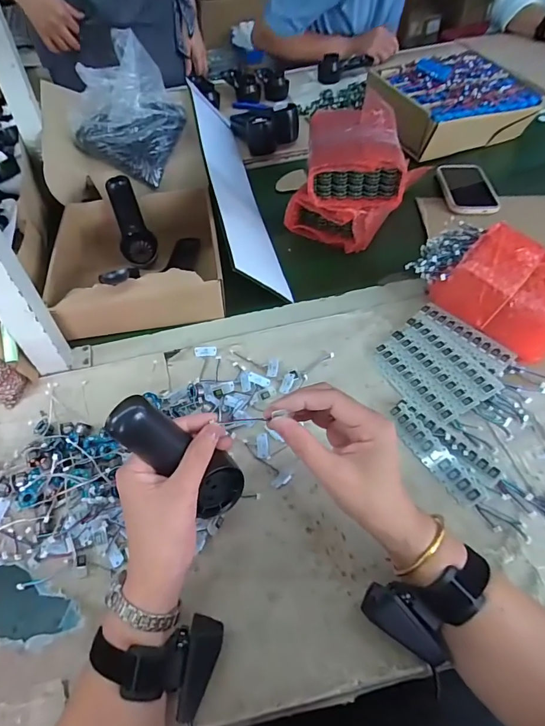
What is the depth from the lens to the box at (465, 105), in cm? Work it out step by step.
Opposite edges: (397, 133), (542, 96)
True span parallel to the image plane ~ 31.3 cm
Span in pixels = sqrt((542 - 397)**2 + (133 - 96)**2) = 150 px
Focal length ~ 410 px
Distance = focal length * true span / span in pixels = 410 * 31.3 / 150 = 85.6 cm
